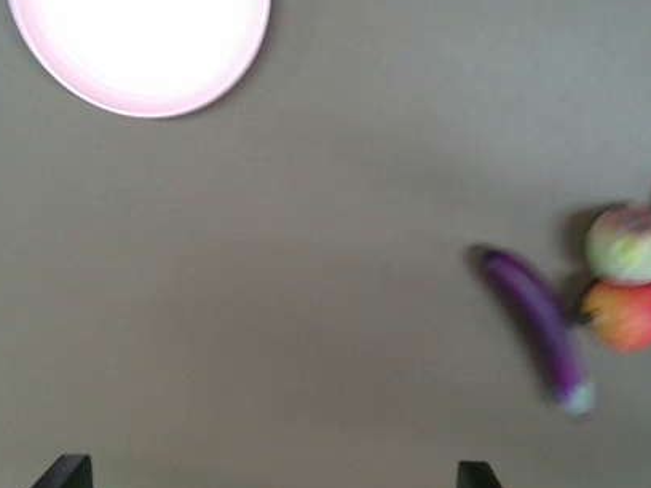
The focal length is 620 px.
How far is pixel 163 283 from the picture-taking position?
58.0 centimetres

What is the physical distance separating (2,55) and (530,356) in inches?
22.77

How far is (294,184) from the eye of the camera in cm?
56.6

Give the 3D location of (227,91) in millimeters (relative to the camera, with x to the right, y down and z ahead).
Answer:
(-84, -130, 532)

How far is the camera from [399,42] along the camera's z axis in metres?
0.538

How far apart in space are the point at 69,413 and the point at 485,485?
574mm

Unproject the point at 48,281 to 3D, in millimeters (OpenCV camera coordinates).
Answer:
(-256, 35, 565)

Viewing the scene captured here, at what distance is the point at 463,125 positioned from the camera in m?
0.570

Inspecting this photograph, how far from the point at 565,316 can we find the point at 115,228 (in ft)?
1.512

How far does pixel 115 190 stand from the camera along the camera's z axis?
546mm

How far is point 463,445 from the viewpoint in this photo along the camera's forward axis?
27.08 inches

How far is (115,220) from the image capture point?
0.555 meters

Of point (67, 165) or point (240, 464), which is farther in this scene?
point (240, 464)

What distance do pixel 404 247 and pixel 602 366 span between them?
273 millimetres

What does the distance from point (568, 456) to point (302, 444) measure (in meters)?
0.314

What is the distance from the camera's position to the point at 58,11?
480 mm

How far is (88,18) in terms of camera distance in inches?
19.16

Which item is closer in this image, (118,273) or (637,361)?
(118,273)

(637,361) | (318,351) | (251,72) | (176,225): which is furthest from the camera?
(637,361)

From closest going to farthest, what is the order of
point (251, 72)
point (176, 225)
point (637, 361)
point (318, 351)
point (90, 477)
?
point (90, 477) → point (251, 72) → point (176, 225) → point (318, 351) → point (637, 361)

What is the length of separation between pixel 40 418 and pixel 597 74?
0.630 meters

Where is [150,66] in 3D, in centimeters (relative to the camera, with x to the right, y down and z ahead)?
(-14.3, -14.5, 50.5)

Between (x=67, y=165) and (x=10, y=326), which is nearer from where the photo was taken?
(x=67, y=165)
